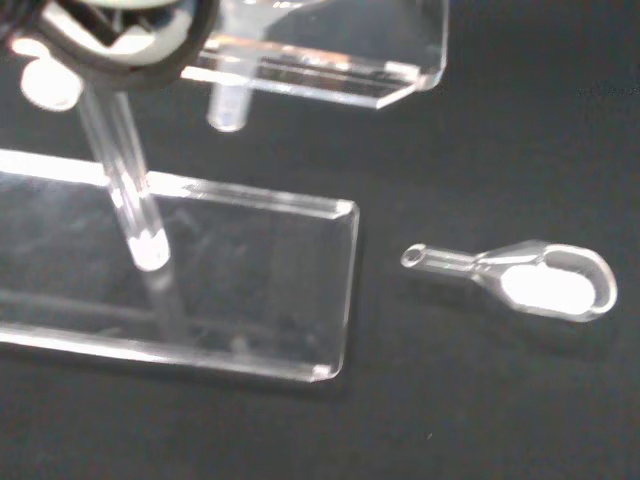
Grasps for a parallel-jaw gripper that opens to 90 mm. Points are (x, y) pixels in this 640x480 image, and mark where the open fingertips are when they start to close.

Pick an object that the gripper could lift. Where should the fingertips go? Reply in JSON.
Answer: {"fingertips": [[535, 238], [541, 311]]}

